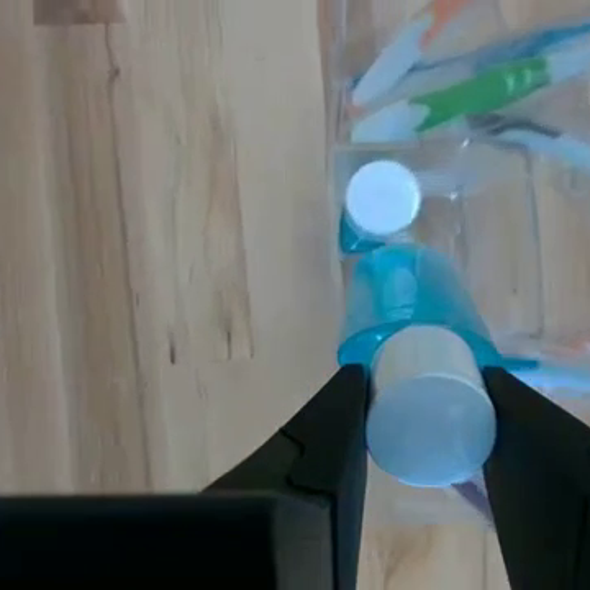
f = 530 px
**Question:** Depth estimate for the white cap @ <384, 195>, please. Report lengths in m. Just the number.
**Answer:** 0.158

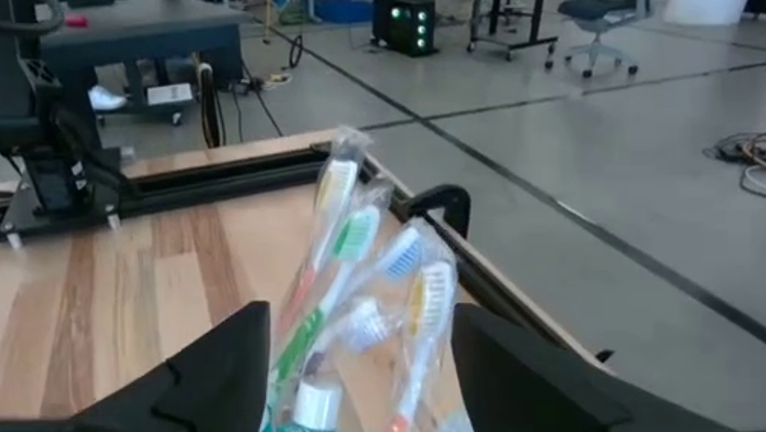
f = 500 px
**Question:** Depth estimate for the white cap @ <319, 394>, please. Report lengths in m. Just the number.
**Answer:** 0.249

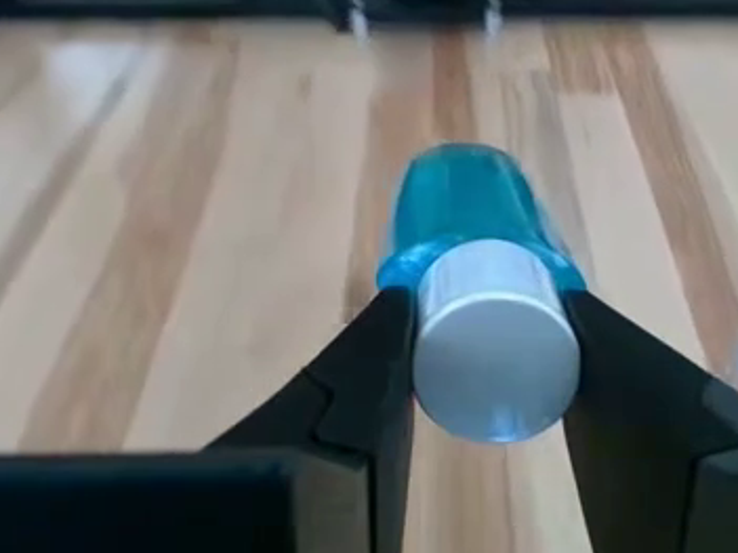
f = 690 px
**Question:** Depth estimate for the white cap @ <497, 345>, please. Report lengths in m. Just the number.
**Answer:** 0.088

